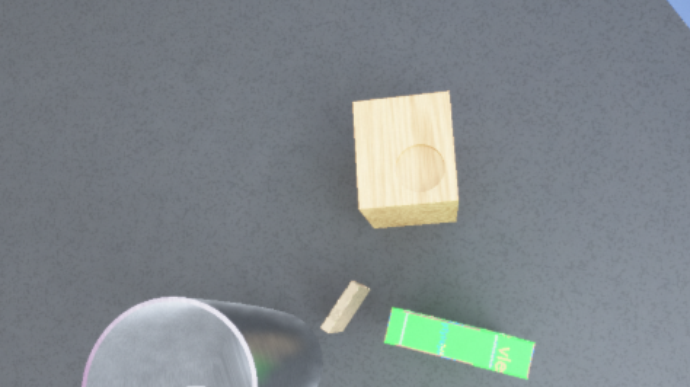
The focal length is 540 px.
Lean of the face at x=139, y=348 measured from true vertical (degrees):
1°
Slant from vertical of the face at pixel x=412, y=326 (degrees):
90°
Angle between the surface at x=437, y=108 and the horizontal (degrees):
0°
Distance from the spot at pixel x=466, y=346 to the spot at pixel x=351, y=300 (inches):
4 inches
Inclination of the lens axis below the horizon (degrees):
73°
